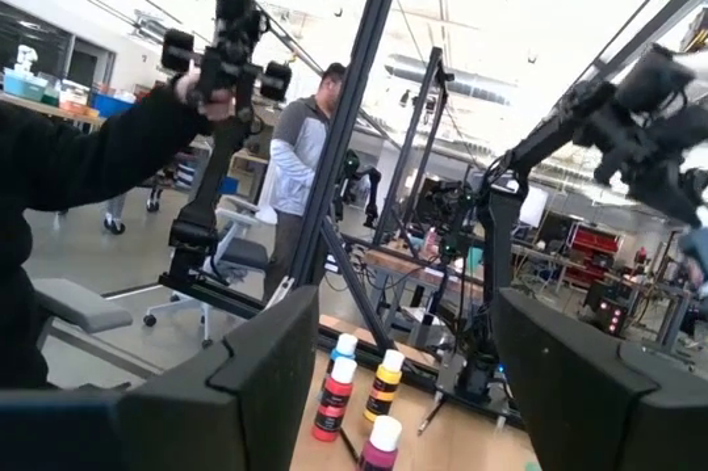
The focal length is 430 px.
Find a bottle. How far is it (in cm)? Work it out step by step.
Pixel: (389, 373)
Opposite edges: (374, 419), (396, 350)
Size in pixels = √((396 - 374)² + (419 - 350)²) = 72 px
Physical size ≈ 10.0 cm
Distance from the camera = focal length × physical size / size in pixels = 430 × 10.0 / 72 = 59.7 cm
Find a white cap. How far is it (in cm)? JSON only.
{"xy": [386, 433], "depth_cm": 40.4}
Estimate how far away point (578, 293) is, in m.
4.88
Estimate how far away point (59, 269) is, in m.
2.81
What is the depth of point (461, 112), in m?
5.01
